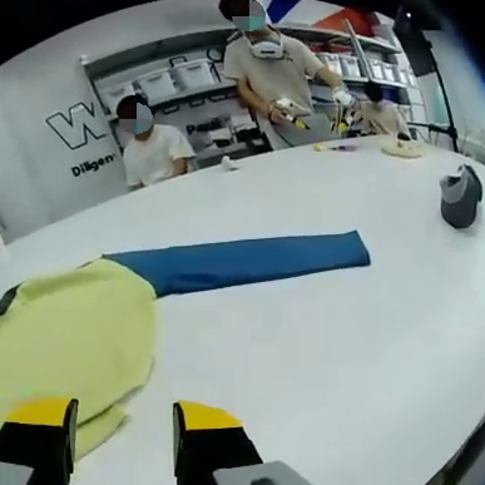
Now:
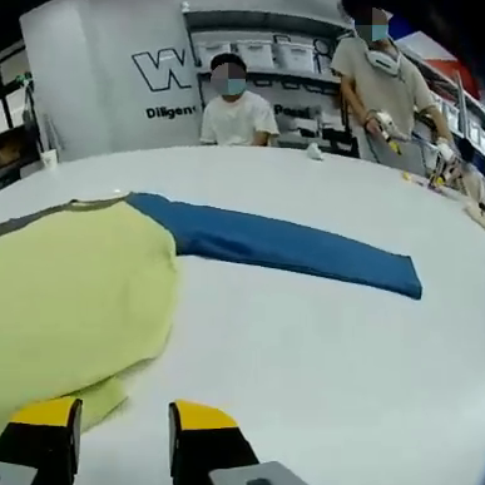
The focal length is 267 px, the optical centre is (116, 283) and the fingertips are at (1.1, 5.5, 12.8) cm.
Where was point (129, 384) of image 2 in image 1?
[128, 406]
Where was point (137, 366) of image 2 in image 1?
[131, 393]
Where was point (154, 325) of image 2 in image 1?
[141, 359]
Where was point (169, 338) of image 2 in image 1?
[153, 368]
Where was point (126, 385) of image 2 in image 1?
[125, 406]
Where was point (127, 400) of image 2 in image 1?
[128, 417]
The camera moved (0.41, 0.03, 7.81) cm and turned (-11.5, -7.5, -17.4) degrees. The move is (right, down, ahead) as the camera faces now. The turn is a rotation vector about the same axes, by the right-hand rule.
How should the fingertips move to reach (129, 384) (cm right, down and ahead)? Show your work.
In image 1: (128, 406)
Lens distortion: too large to triangulate
Depth: about 16.5 cm
Right of the camera: about 0.9 cm
Down from the camera: about 6.6 cm
Offset = (right, down, depth) - fingertips = (0.9, 6.6, 16.5) - (1.1, 5.5, 12.8) = (-0.2, 1.1, 3.7) cm
Between the fingers? no
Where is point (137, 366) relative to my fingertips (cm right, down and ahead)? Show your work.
In image 1: (131, 393)
Lens distortion: too large to triangulate
Depth: about 17.6 cm
Right of the camera: about 1.4 cm
Down from the camera: about 5.7 cm
Offset = (right, down, depth) - fingertips = (1.4, 5.7, 17.6) - (1.1, 5.5, 12.8) = (0.3, 0.2, 4.8) cm
Between the fingers? no
